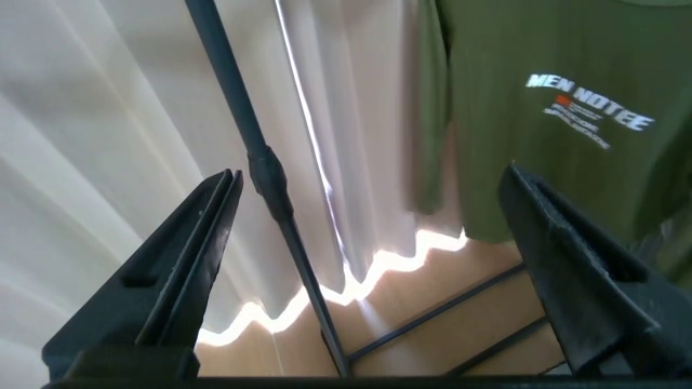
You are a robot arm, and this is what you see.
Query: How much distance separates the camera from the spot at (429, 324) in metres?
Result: 0.996m
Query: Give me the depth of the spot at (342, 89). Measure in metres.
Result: 0.565m
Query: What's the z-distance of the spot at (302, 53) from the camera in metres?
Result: 0.489m
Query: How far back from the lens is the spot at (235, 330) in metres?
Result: 0.982m
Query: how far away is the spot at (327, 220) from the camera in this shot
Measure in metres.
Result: 0.756m
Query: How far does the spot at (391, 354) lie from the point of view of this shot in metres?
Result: 0.957m
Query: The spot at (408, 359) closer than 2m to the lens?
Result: yes
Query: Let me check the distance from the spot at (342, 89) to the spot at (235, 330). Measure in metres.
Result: 0.752m
